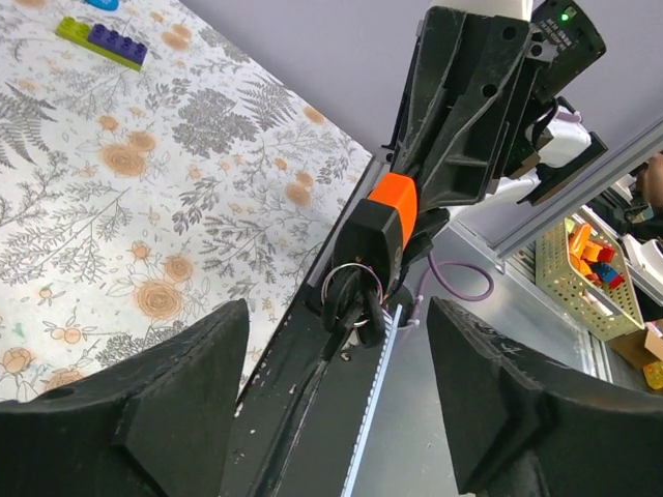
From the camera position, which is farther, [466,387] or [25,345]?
[25,345]

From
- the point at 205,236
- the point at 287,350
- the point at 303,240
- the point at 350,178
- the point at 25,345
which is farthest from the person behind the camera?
the point at 350,178

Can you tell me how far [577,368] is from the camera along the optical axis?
2.475 ft

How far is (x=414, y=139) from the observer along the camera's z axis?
0.220 metres

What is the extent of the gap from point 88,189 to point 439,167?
0.367 m

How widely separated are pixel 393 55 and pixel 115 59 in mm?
405

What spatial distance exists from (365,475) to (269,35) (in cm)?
68.0

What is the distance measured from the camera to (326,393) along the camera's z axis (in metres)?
0.445

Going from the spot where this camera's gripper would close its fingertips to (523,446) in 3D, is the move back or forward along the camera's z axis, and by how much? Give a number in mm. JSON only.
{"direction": "back", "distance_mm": 77}

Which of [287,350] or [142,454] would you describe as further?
[287,350]

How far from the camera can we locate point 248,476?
361mm

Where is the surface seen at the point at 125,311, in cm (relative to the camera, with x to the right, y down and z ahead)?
(-17.7, 5.4, 38.9)

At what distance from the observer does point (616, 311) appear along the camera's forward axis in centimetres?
81.9

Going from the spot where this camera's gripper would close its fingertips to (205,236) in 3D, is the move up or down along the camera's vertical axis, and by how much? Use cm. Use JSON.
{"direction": "up", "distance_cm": 3.3}

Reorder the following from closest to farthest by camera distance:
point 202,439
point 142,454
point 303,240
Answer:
1. point 142,454
2. point 202,439
3. point 303,240

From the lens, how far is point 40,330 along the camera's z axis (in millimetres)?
343

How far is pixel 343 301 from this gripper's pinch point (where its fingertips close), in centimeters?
2.1

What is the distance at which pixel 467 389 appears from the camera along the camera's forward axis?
4.11 inches

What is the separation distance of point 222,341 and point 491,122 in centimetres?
20.2

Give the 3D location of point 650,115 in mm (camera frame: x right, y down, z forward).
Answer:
(475, -199, 643)

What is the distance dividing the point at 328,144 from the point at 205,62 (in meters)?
0.224

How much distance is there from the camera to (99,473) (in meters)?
0.061

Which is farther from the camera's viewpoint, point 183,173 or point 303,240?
point 303,240

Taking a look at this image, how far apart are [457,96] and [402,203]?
101mm

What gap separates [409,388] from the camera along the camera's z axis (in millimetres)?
511

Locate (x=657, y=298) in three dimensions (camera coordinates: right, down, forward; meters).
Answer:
(0.914, 0.141, 1.204)

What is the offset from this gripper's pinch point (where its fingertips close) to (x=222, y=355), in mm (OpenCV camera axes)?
(-31, 8, -33)
